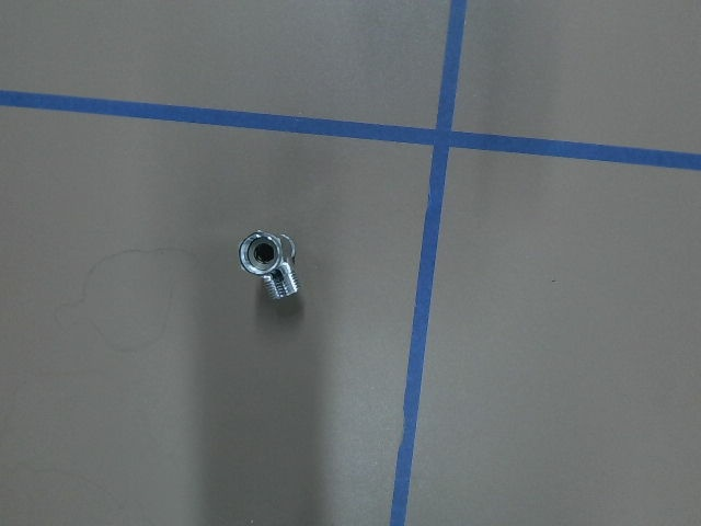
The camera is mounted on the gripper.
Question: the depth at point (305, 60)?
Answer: 325 mm

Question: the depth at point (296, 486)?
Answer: 346 mm

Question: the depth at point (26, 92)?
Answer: 337 mm

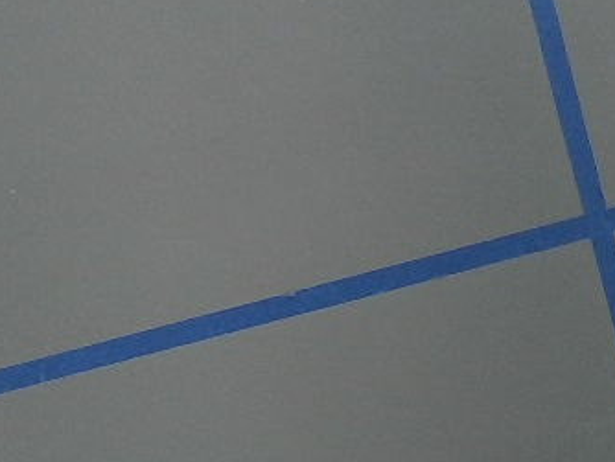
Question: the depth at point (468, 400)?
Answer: 362 mm

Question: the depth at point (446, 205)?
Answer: 363 mm

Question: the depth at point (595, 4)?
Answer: 368 mm

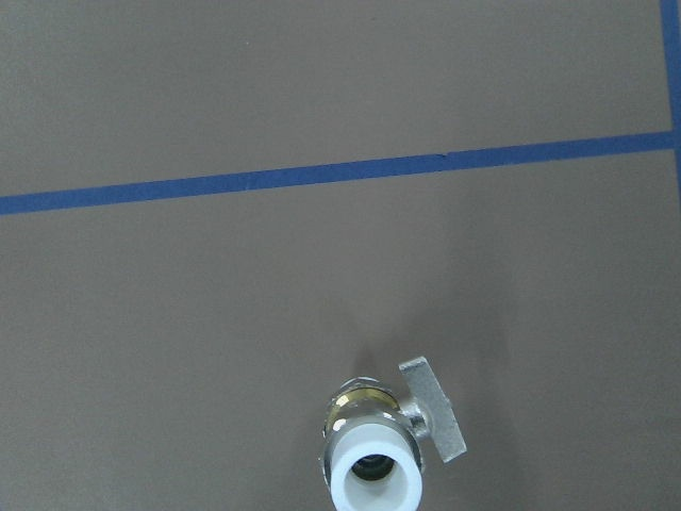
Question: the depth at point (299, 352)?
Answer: 275 mm

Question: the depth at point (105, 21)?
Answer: 273 mm

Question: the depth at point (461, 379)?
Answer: 276 mm

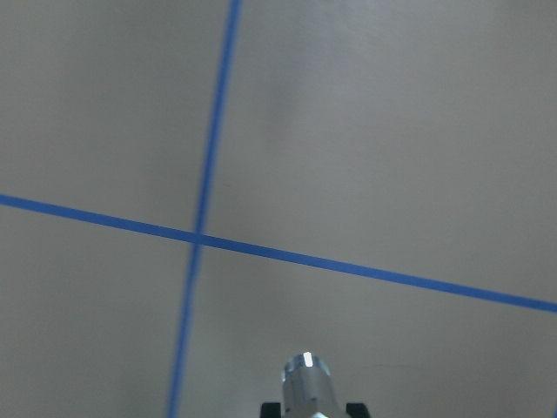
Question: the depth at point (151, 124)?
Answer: 348 mm

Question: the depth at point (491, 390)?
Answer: 382 mm

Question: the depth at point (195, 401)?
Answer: 382 mm

